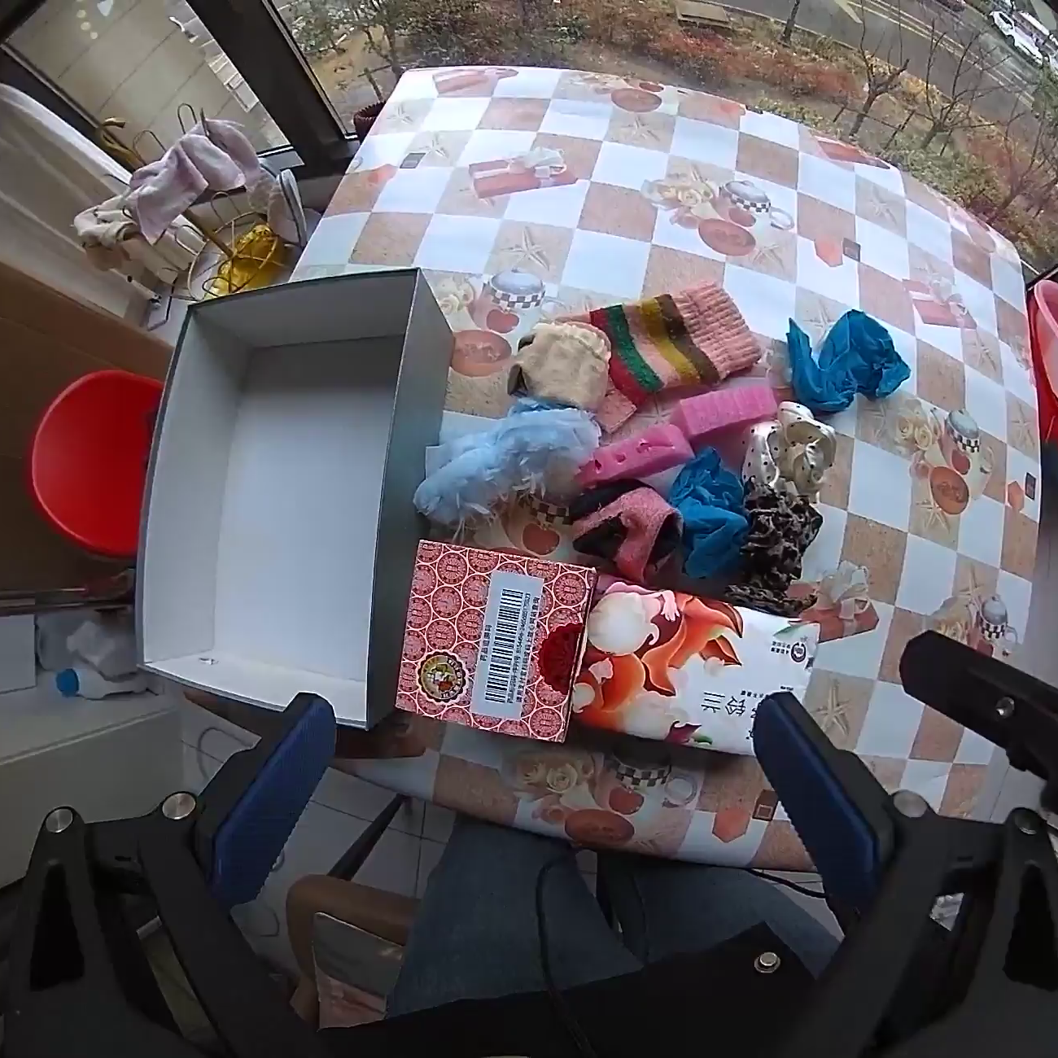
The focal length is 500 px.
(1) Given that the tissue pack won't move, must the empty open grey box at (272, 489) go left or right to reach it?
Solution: Right
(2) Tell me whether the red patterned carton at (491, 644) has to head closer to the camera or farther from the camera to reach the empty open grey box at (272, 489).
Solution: Farther
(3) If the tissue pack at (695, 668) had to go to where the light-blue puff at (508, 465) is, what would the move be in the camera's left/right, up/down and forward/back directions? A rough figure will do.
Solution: 0.11 meters to the left / 0.12 meters up / 0.03 meters forward
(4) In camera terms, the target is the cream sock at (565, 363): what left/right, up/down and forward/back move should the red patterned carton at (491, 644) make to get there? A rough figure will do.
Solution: 0.04 meters to the right / 0.16 meters up / 0.10 meters forward
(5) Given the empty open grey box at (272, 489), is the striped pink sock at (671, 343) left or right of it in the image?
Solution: Right
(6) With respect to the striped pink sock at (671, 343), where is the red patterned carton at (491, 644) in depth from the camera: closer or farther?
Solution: Closer
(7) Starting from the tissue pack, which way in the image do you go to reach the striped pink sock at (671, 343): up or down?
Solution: Up
